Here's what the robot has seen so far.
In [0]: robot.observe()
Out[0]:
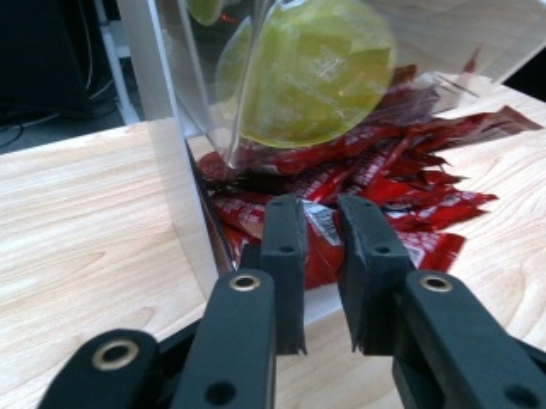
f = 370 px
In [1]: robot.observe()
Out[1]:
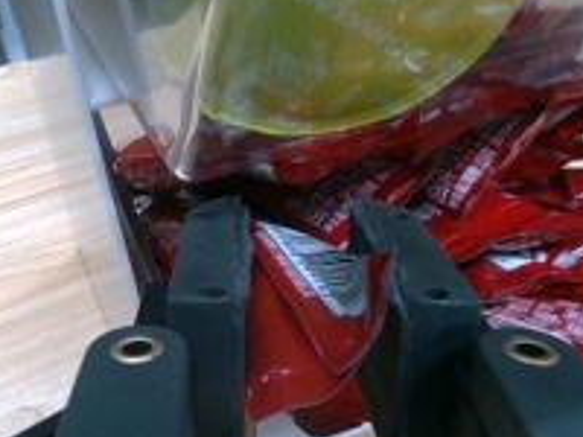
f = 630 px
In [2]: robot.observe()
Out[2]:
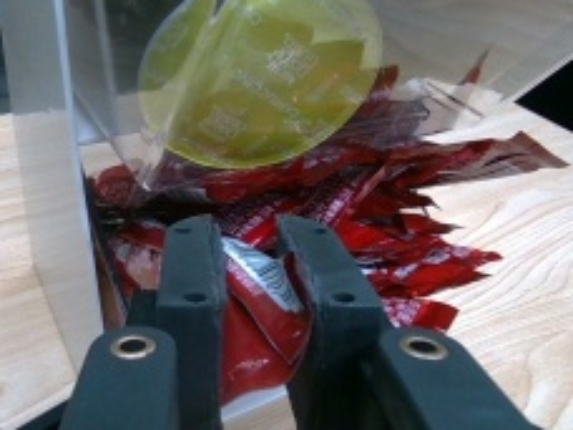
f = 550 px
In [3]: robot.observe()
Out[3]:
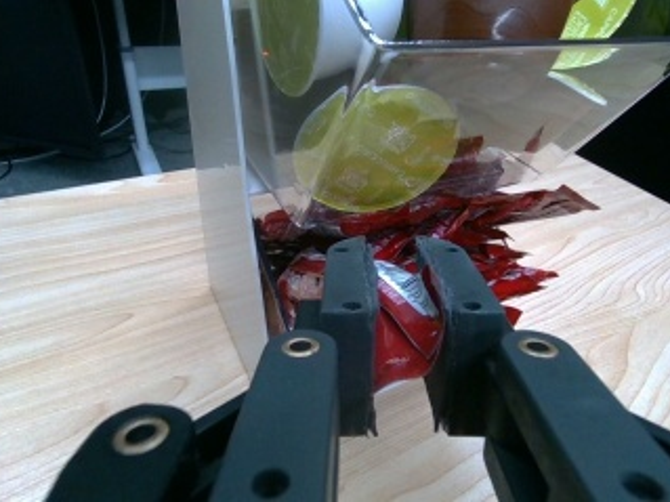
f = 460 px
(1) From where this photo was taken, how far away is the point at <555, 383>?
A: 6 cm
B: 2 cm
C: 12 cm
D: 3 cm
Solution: A
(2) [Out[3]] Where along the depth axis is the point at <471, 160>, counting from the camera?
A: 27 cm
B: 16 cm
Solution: B
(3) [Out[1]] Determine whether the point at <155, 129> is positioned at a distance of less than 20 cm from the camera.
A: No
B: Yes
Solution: B
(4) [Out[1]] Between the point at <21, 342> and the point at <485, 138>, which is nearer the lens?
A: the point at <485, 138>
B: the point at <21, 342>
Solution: A
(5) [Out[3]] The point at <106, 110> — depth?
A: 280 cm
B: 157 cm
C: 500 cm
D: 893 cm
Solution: B
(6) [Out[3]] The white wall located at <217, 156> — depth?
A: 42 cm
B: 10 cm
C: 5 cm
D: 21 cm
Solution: D
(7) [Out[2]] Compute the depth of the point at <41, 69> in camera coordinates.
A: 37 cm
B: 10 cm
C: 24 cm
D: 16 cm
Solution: D
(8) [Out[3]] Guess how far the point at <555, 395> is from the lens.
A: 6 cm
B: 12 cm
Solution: A
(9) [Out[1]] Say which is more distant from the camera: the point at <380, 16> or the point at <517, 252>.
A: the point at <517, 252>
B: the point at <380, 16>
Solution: A
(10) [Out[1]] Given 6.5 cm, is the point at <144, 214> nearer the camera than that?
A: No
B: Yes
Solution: A
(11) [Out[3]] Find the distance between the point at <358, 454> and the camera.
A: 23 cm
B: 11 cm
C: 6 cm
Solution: A
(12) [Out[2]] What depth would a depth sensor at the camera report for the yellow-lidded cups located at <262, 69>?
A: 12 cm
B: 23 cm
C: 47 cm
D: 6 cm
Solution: A
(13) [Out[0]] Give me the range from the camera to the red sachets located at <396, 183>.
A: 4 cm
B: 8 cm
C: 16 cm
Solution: C
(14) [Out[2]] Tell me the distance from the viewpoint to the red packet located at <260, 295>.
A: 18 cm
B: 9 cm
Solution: B
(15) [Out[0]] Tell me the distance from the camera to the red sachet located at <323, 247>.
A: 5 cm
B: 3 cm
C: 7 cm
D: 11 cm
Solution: D
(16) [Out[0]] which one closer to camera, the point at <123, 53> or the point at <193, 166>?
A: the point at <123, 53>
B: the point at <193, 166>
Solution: B
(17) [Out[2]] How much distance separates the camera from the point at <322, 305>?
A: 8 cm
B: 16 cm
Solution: A
